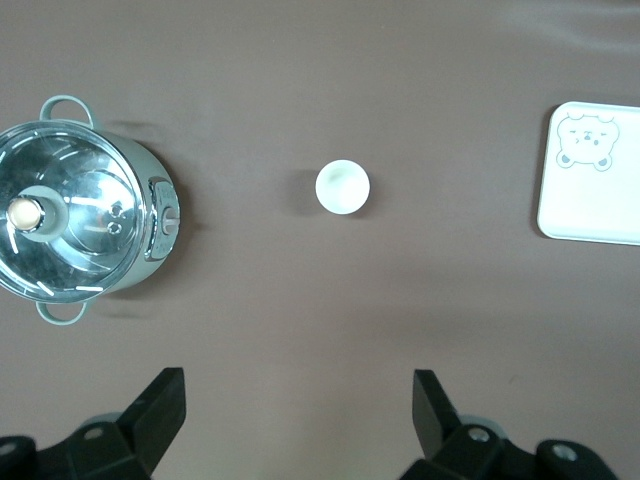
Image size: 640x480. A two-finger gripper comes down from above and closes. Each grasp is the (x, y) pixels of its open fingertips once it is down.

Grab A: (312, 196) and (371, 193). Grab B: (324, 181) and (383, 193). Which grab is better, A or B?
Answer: A

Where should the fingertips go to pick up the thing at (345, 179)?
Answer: [[319, 168], [363, 208]]

